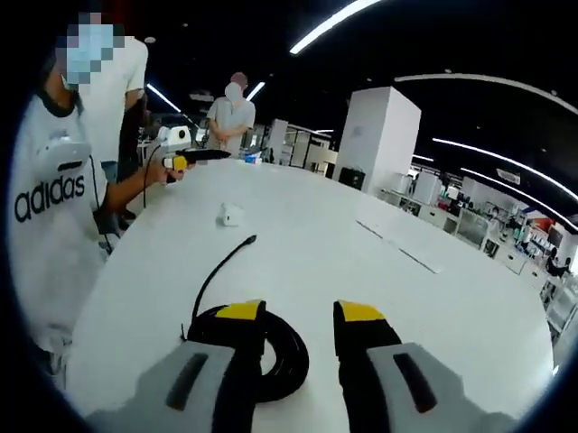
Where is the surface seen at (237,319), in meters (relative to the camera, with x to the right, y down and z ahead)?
(-0.031, 0.050, 0.082)

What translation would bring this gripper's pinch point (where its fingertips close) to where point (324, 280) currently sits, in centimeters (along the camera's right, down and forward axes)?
(2.3, 2.8, 12.5)

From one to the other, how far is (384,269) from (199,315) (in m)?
0.30

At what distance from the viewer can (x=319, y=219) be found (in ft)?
1.69

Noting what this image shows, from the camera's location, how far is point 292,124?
6.17m

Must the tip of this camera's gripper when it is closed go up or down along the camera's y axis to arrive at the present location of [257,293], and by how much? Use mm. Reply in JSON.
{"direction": "down", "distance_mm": 27}

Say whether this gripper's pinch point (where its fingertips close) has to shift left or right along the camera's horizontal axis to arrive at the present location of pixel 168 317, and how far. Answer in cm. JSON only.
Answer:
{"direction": "left", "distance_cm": 13.2}

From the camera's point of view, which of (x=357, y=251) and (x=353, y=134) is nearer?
(x=357, y=251)

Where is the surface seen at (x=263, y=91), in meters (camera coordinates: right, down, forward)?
(-0.999, -3.552, 4.313)

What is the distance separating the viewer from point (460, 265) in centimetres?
40.1

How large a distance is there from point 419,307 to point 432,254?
0.30 meters

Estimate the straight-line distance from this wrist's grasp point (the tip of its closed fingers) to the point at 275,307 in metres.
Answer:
0.08

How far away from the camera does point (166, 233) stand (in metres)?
0.26

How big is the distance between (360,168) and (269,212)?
9.664 ft

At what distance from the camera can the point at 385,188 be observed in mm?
2973

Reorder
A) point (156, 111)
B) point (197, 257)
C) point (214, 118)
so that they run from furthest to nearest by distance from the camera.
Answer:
1. point (156, 111)
2. point (214, 118)
3. point (197, 257)

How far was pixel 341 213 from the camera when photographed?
0.63 metres

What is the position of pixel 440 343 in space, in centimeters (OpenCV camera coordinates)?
(17.2, 15.0, 14.8)

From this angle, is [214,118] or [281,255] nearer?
[281,255]

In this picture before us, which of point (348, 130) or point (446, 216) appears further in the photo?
point (348, 130)

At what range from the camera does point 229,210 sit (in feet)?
1.11

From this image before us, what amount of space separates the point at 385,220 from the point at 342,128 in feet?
12.53

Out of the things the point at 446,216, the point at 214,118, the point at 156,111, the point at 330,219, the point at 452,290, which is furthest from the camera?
the point at 156,111

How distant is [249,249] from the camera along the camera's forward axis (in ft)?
0.95

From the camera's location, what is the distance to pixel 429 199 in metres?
2.04

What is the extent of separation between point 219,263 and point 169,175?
1.174 feet

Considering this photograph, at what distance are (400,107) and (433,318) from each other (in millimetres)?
3561
